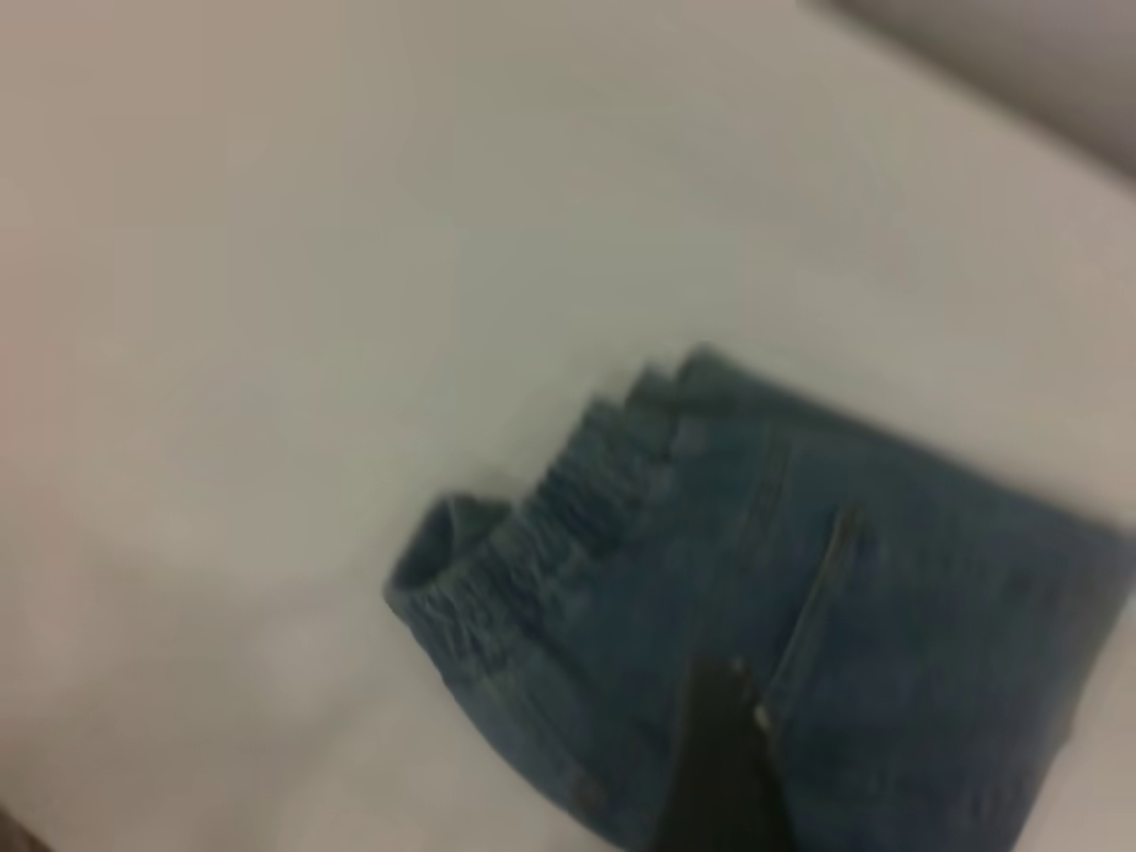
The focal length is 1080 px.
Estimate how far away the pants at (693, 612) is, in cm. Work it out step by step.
True size ≈ 30.9 cm
Opposite edges: (439, 502), (1049, 767)
Size in pixels = √((1049 - 439)² + (767 - 502)²) = 665 px
Depth = focal length × true size / size in pixels = 1080 × 30.9 / 665 = 50.2 cm
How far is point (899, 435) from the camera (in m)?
0.54
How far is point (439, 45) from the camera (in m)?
0.61
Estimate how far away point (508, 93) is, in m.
0.60
